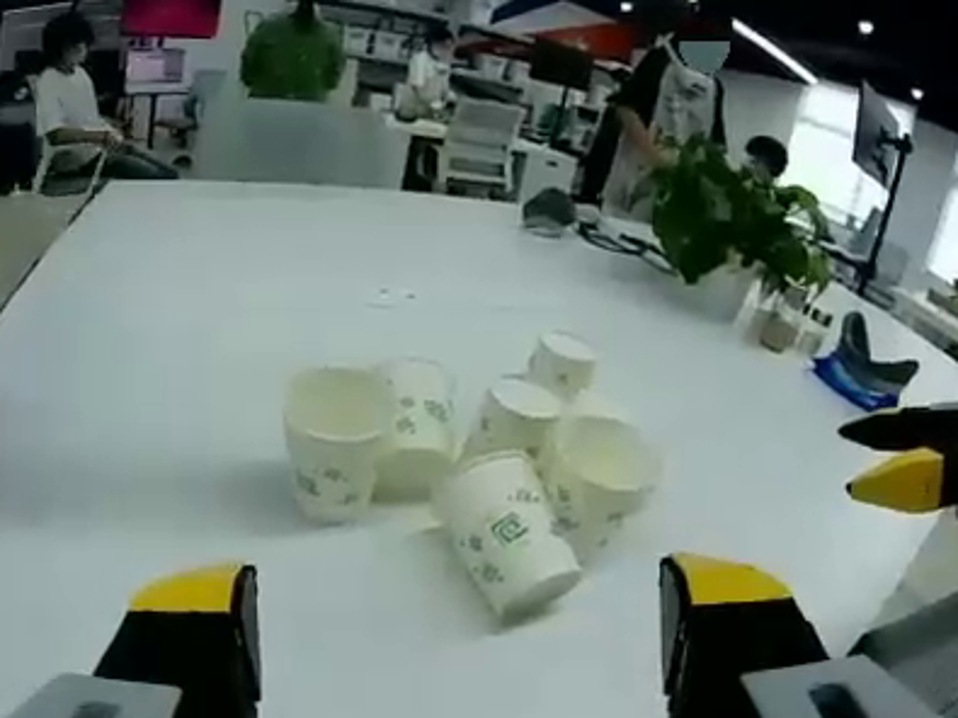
Which has the larger depth value, the plant @ (x=721, y=214) or the white paper cup @ (x=338, y=408)? The plant.
Please, the length of the white paper cup @ (x=338, y=408)? Round it. Roughly 0.10 metres.
Measure the white paper cup @ (x=338, y=408) to the plant @ (x=721, y=214), straight line. Round it. Roughly 0.71 metres.
